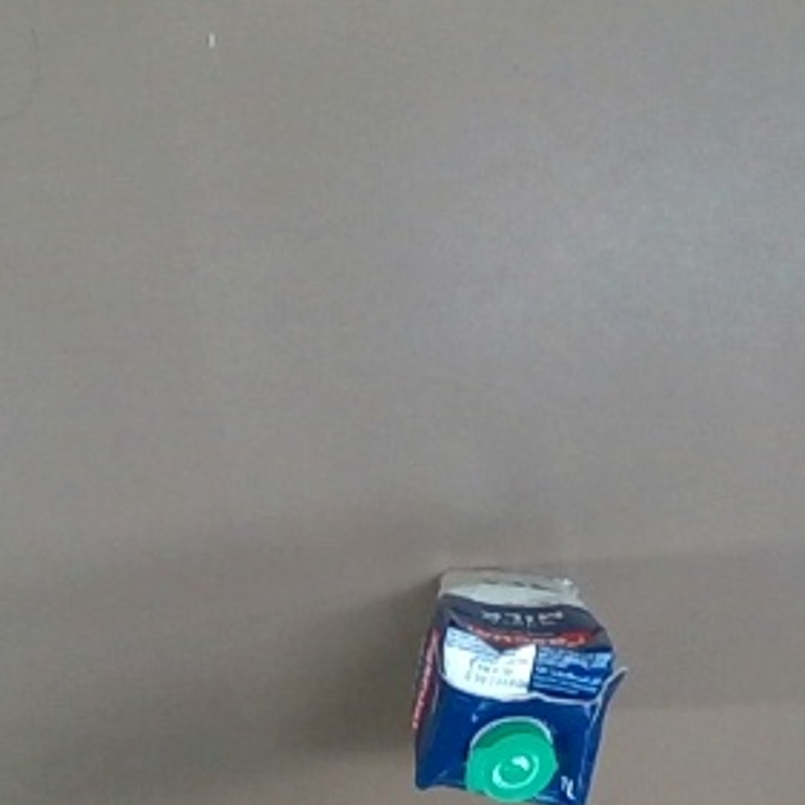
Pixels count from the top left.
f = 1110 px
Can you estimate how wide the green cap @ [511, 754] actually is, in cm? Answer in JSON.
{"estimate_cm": 3.1}
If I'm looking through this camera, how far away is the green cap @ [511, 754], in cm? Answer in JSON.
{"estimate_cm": 41.3}
